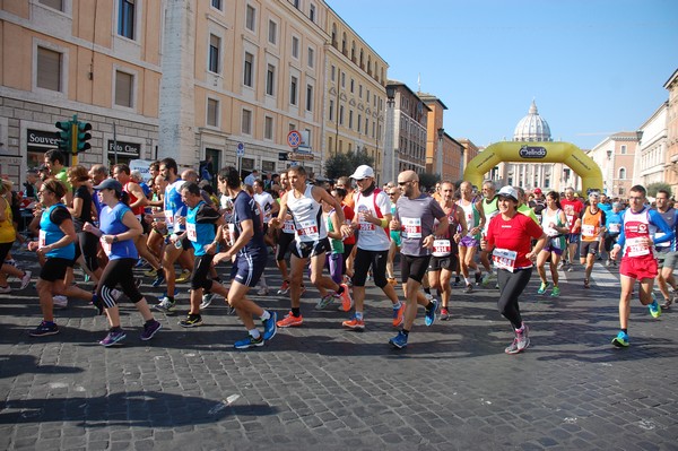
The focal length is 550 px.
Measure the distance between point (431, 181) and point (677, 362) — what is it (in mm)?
62699

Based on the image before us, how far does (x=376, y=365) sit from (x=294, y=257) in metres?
2.01

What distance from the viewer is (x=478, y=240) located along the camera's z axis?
10.5 m

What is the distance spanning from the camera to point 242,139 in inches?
1271

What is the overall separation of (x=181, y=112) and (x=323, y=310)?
1818 cm

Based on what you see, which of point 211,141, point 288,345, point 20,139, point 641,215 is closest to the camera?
point 288,345

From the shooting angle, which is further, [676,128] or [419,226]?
[676,128]

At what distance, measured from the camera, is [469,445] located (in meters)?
3.63

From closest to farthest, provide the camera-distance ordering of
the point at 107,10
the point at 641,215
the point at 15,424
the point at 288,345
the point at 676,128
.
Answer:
1. the point at 15,424
2. the point at 288,345
3. the point at 641,215
4. the point at 107,10
5. the point at 676,128

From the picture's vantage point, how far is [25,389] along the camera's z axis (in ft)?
14.2

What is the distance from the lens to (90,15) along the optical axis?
20.9 m

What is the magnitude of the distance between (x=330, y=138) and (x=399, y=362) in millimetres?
41633

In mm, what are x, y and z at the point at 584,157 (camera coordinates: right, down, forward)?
(13497, -3723, 30109)

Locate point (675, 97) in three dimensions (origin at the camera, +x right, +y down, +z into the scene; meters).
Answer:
(42.31, -16.07, 69.00)

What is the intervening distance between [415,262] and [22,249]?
10.3m

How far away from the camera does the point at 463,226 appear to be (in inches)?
304

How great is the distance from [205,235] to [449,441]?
3757mm

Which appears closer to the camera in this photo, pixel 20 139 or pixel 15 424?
pixel 15 424

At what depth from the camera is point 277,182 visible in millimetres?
16766

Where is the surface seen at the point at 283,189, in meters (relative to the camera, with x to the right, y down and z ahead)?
(-1.38, -0.89, 13.48)

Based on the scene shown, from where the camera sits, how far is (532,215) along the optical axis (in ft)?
26.5

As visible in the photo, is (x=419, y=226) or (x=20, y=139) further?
(x=20, y=139)

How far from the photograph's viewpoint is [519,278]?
19.4 ft
